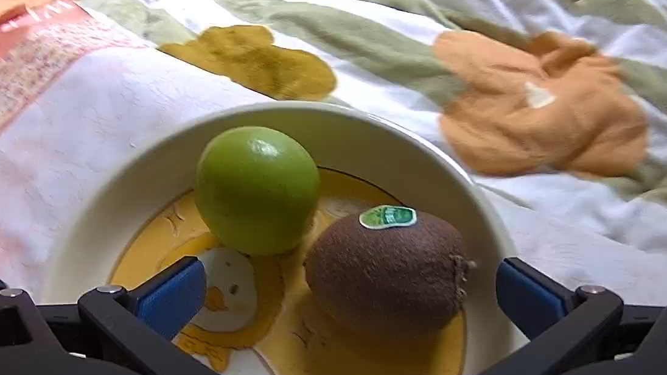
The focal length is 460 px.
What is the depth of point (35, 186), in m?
0.241
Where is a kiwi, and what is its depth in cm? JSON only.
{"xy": [393, 278], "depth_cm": 14.9}
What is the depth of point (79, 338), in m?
0.077
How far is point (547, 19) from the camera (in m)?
0.560
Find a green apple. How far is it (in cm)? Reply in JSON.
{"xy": [257, 182], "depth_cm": 17.2}
